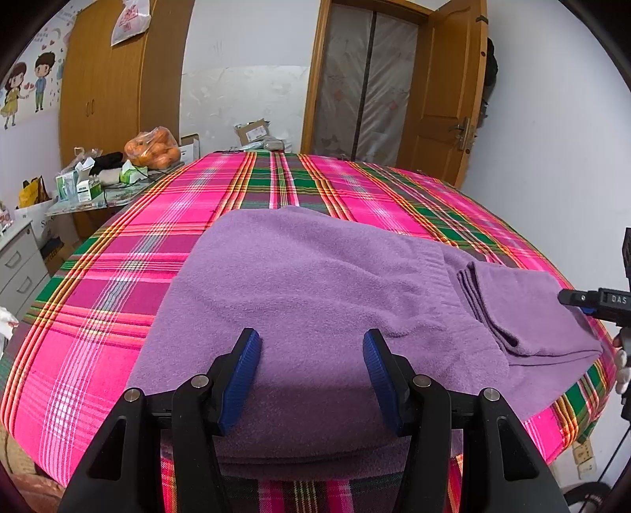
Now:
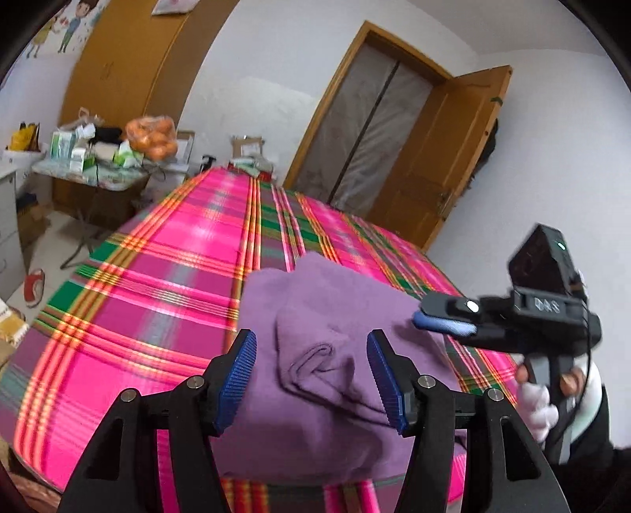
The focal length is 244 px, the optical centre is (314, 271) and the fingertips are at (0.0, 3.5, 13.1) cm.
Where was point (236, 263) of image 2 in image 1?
[209, 220]
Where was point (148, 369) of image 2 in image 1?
[95, 333]
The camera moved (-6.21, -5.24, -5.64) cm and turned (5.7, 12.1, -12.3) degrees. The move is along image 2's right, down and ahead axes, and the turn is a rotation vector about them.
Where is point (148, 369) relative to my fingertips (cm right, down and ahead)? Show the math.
In image 1: (95, 333)
Lens distortion: too large to triangulate
Estimated depth ≈ 13.2 cm
Right of the camera ≈ -11.7 cm
Down from the camera ≈ 6.9 cm
Offset = (right, down, depth) − fingertips = (-11.7, 6.9, 13.2) − (0.0, 3.5, 13.1) = (-11.7, 3.4, 0.1) cm
Between the fingers? no
